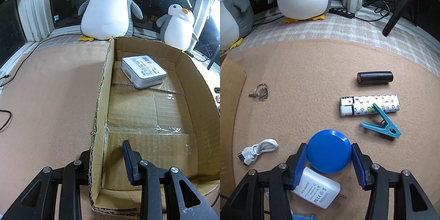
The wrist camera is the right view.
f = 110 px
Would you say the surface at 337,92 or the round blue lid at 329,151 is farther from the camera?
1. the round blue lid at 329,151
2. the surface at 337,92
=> 2
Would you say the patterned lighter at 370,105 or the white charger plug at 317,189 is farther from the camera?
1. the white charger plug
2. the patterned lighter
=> 2
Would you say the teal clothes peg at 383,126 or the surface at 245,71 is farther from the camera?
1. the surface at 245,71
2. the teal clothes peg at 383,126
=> 1
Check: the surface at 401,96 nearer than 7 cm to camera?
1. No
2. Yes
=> 1
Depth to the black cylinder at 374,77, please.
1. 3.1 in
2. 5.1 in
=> 2
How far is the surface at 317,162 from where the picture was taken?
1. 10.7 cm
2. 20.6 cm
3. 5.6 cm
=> 1
